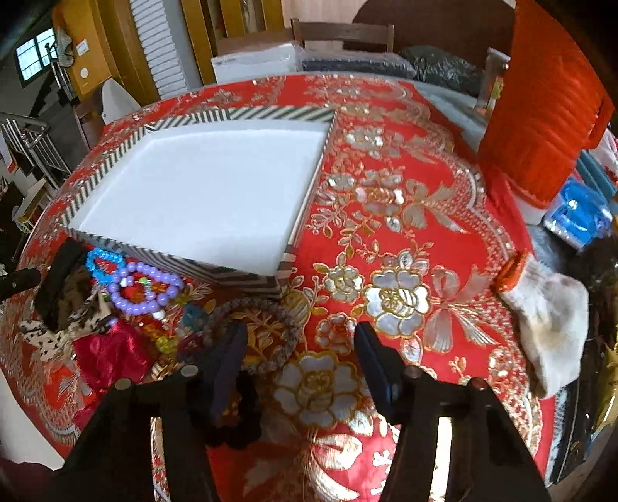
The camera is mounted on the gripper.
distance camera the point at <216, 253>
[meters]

approximately 0.18 m

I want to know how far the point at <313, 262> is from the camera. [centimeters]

approximately 18 cm

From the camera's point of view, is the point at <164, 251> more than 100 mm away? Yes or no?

yes

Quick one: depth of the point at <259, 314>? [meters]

approximately 0.16 m

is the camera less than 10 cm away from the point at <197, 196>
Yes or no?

no

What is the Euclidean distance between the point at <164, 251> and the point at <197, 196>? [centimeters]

approximately 7 cm

